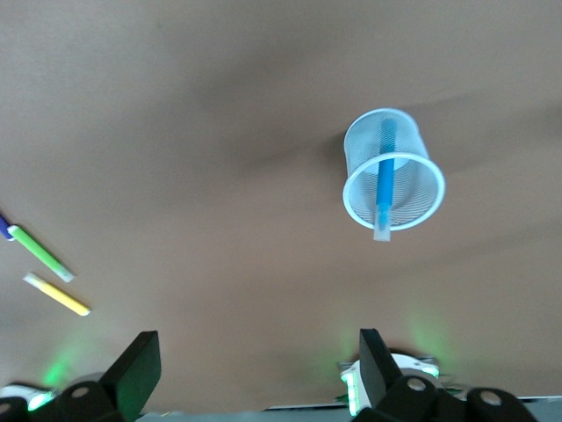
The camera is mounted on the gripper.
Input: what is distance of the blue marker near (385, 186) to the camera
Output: about 34 centimetres
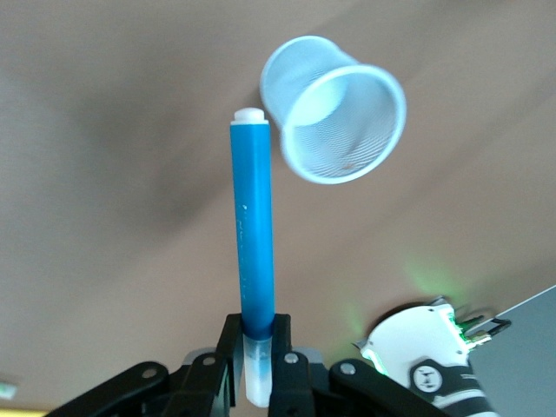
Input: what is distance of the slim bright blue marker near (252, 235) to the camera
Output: about 14 centimetres
